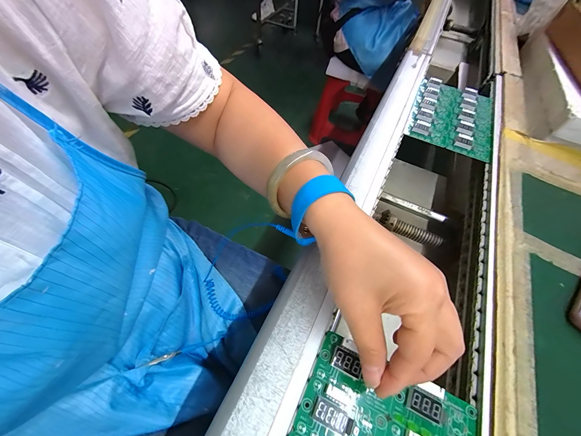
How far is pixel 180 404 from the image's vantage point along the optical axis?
1.036 feet

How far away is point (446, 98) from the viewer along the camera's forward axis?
0.446m

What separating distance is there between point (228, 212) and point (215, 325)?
3.300ft

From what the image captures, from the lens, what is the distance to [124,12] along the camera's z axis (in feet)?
0.528

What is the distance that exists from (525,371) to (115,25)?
386mm

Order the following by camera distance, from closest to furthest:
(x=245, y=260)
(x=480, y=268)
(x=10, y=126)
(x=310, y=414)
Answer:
1. (x=10, y=126)
2. (x=310, y=414)
3. (x=480, y=268)
4. (x=245, y=260)

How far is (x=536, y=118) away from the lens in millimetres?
432

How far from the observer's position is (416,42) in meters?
0.576

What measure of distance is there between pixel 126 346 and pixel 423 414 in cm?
30.0

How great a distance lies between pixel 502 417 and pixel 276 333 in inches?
6.96

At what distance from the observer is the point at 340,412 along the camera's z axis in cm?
18.5

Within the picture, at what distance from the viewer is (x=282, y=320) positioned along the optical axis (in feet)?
0.683

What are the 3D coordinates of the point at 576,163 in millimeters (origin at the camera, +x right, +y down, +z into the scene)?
(410, -78, 360)

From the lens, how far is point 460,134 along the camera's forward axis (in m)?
0.384

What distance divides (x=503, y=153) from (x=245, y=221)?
110.9cm

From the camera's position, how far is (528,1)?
0.832 m

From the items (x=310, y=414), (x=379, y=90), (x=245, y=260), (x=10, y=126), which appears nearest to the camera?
(x=10, y=126)

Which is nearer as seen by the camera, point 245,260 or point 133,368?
point 133,368

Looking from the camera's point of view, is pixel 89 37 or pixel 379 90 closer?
pixel 89 37

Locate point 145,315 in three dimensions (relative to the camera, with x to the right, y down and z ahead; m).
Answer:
(-0.167, 0.112, 0.289)

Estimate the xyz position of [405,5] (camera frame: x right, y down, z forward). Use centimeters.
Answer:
(48.5, -90.1, 106.3)

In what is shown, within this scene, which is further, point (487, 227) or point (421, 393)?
point (487, 227)

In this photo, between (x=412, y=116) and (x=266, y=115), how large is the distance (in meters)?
0.267
